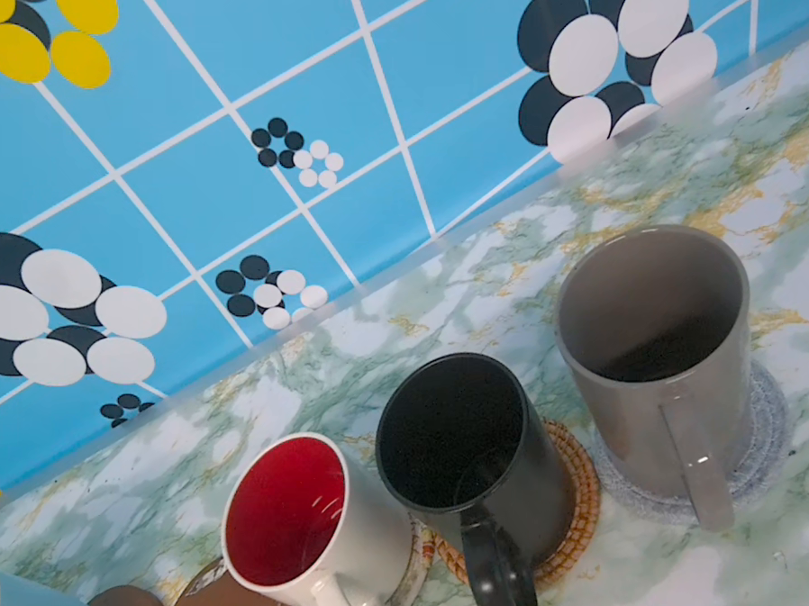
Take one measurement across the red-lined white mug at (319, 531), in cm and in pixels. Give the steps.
Physical span ~ 11.1 cm
Edge pixels: (237, 482), (400, 581)
Span in the image = sqrt((400 - 237)**2 + (581 - 482)**2) = 191 px
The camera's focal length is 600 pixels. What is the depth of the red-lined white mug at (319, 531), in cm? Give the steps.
Distance from the camera = focal length * physical span / span in the image = 600 * 11.1 / 191 = 34.9 cm
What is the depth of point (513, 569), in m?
0.286
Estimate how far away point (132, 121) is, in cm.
42.3
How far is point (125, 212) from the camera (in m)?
0.467
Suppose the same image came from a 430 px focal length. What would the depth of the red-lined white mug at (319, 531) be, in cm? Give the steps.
Distance from the camera = focal length * physical span / span in the image = 430 * 11.1 / 191 = 25.0 cm
